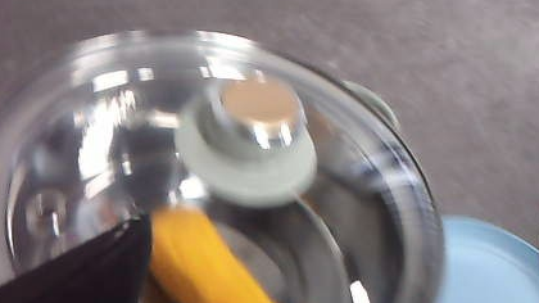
To aim at the yellow corn near x=231, y=297, must I shift up or down in what my camera sees? Answer in a sentence.
Answer: Seen from the hand camera, aiming at the yellow corn near x=231, y=297 calls for a shift down.
Side of the lid near x=85, y=113 with respect to the end effector: left or right? Answer in a sentence.
Answer: In this image, the lid near x=85, y=113 sits on the gripper's left.
Could you estimate how far the yellow corn near x=231, y=297 is from the camera? Give it in inches. Answer in a sentence.
Answer: The depth of the yellow corn near x=231, y=297 is 12.3 inches.
How far ahead along the tool axis is the lid near x=85, y=113 from the TCP? Give it in inches. Answer in a sentence.
Answer: Ignoring sideways offset, the lid near x=85, y=113 is ahead of the fingertips along the gripper's pointing direction by 7.5 inches.
What lateral offset separates the yellow corn near x=231, y=297 from the gripper's fingertips? Give it in inches. Answer in a sentence.
Answer: Centering the tool tip on the yellow corn near x=231, y=297 calls for a sideways translation of 2.5 inches to the left.
